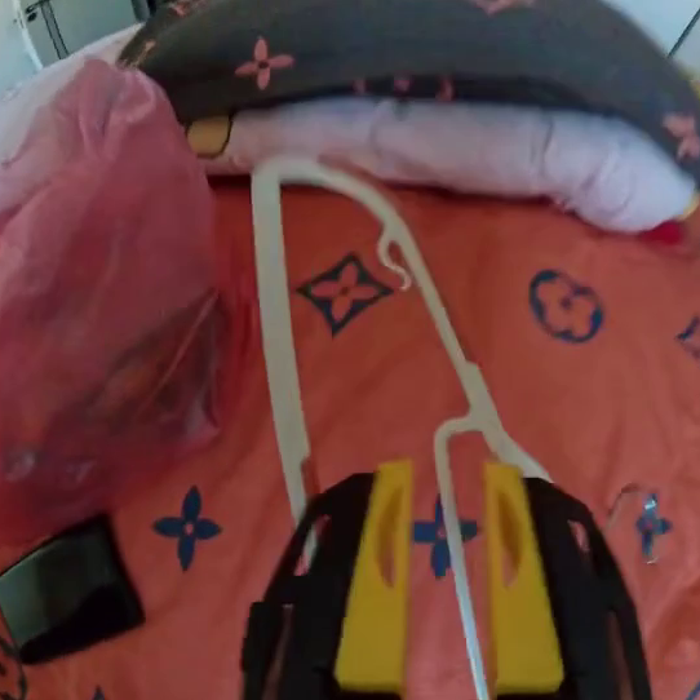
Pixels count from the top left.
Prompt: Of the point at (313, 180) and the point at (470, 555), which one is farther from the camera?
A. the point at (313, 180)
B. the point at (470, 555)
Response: A

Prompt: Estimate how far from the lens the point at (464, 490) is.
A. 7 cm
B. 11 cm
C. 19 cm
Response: C

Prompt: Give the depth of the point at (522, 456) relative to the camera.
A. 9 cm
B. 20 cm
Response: B

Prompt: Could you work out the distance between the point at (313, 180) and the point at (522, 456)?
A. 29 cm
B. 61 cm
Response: A

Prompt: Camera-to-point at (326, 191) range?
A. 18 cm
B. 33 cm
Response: B

